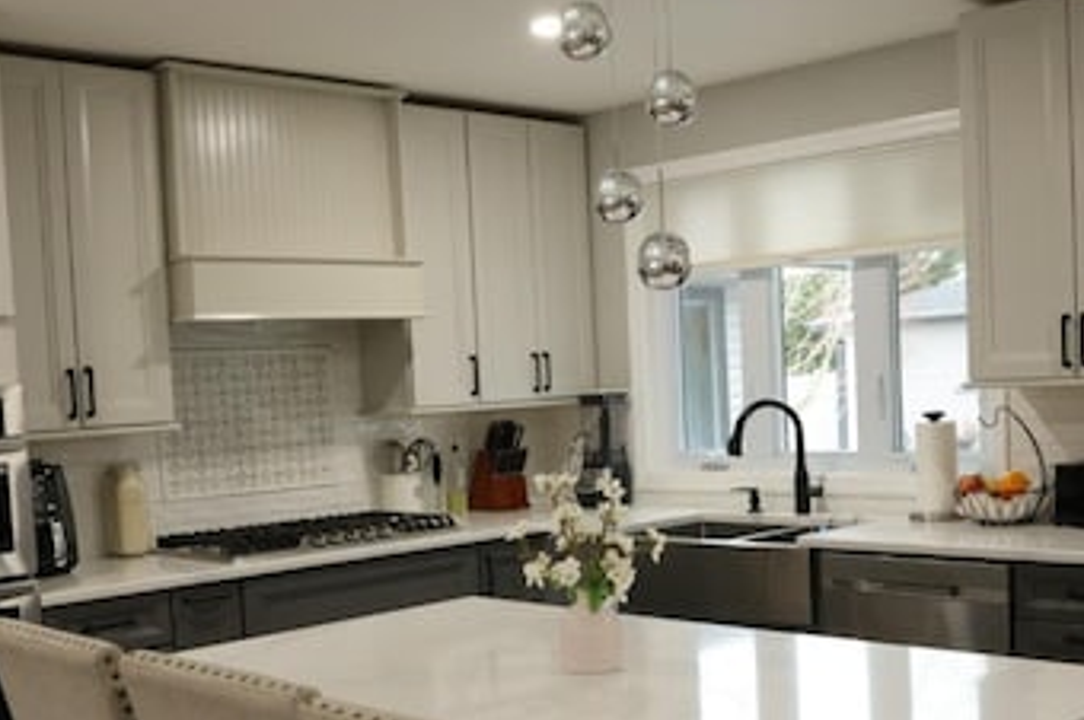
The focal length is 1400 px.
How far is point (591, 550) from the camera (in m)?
2.412
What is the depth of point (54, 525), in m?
3.954
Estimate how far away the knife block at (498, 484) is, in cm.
527.3
